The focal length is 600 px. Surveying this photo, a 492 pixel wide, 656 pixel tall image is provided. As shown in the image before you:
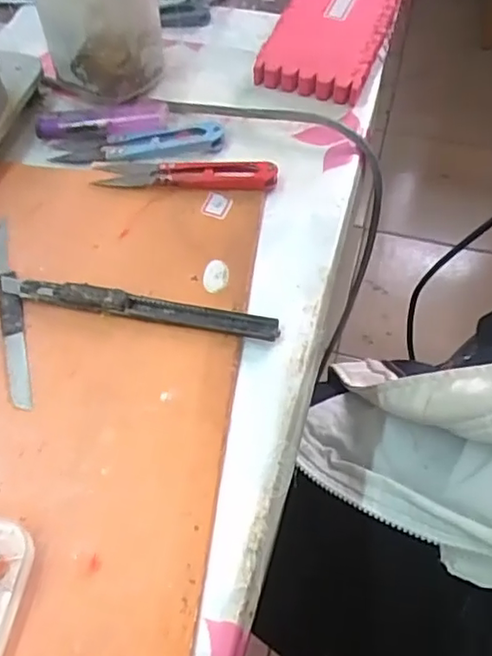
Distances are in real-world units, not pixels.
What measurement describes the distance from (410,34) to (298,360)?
1329 mm

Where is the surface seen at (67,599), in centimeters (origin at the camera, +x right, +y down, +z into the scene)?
(-6.6, 10.0, 21.9)

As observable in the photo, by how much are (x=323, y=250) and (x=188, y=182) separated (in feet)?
0.28

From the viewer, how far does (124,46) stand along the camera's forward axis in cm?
34.1

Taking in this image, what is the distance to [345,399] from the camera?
0.39 m

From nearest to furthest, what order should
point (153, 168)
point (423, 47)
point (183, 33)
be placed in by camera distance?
1. point (153, 168)
2. point (183, 33)
3. point (423, 47)

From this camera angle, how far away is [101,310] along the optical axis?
0.28 metres

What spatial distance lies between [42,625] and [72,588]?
15 mm

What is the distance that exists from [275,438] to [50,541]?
9.9 cm

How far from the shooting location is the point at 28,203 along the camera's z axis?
12.75 inches

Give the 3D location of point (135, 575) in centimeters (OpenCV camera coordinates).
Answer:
(-4.2, 9.3, 22.4)

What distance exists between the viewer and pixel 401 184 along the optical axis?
4.218ft

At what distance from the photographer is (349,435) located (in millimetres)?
367

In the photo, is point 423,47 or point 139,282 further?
point 423,47

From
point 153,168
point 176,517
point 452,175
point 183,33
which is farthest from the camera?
point 452,175

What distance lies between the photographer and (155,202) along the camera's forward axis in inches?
12.85

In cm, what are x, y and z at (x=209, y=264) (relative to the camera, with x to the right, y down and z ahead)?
(-1.9, -3.2, 30.4)

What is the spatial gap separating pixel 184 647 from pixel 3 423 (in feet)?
0.39

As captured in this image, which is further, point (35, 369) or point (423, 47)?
point (423, 47)

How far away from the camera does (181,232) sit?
1.043ft

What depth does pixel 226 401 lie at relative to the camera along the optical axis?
26.4cm

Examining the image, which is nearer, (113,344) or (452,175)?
(113,344)
